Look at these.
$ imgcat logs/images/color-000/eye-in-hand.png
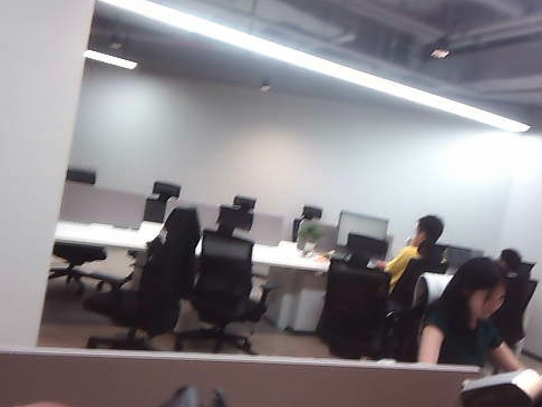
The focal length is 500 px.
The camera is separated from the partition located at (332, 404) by 1.05 metres.
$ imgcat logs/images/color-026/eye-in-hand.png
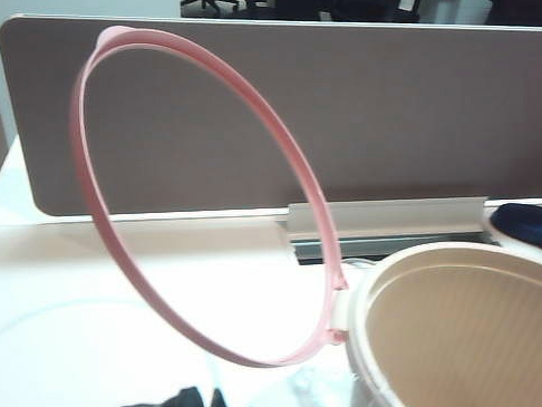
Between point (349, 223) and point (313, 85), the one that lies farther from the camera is point (349, 223).
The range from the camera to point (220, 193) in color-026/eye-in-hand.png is 0.88 metres.
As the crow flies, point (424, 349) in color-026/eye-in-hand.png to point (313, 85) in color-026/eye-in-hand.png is 0.44 metres.
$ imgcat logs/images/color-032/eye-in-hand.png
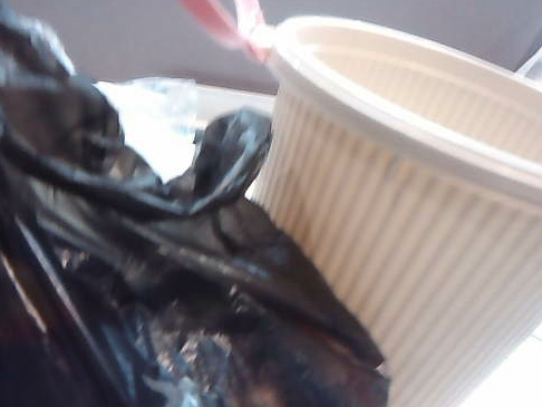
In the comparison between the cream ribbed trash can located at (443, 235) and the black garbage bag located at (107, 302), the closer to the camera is the black garbage bag.
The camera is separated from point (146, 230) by 0.21 metres.
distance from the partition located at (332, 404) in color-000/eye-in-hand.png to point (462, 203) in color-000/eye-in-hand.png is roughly 5.49 metres
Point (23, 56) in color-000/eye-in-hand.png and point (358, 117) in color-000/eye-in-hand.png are 4.51 metres apart.
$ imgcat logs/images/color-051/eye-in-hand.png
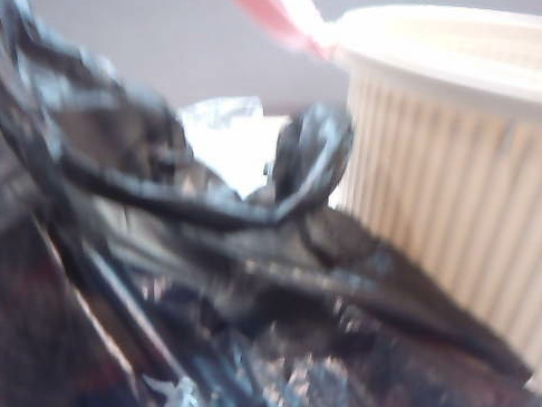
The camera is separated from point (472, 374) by 0.19 metres.
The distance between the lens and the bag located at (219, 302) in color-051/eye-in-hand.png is 0.18 metres.
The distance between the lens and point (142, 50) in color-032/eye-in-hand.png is 0.76 metres.
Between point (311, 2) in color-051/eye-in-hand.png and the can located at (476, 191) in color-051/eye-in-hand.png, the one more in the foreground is the can located at (476, 191) in color-051/eye-in-hand.png.
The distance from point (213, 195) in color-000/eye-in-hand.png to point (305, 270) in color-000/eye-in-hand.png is 1.70 metres.
